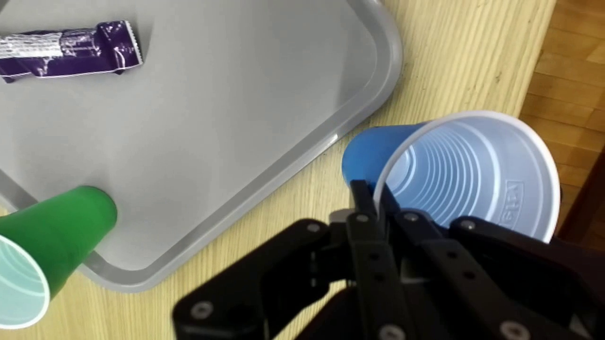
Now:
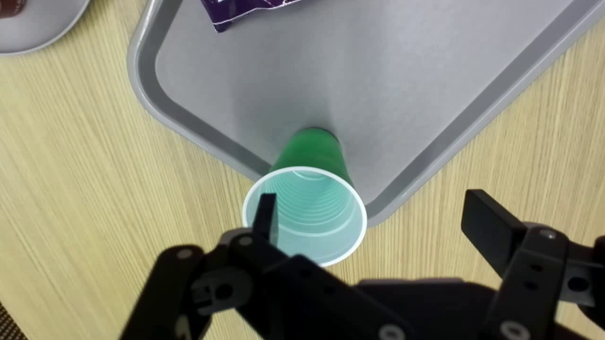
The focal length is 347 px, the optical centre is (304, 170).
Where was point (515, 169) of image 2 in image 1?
hidden
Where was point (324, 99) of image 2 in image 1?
[103, 163]
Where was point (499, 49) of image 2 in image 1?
[253, 153]
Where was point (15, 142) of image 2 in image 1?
out of view
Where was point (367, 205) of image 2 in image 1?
[144, 269]
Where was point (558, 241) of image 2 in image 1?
on the gripper
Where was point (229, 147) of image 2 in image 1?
[5, 189]
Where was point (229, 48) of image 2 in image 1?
[15, 100]
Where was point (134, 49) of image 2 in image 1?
out of view
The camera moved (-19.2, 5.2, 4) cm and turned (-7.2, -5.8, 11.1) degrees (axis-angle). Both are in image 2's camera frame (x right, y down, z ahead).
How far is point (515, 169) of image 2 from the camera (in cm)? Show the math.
Match in image 1: hidden, so can't triangulate
Estimated depth ≈ 35.1 cm
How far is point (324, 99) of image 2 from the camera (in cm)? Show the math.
Match in image 1: (103, 163)
Lens distortion: small
Corrected for the turn = (103, 163) rotated by (7.2, 5.8, -11.1) degrees = (145, 155)
Disparity in x = 145 − 324 = -179 px
Pixels from centre = 145 − 304 = -159 px
Depth = (focal length × move right − pixels from centre × move ahead) ÷ disparity = (347 × (-19.2) − (-159) × 4) ÷ (-179) = (-6662.4 − (-636)) ÷ (-179) = -6026.4 ÷ (-179) = 33.7 cm
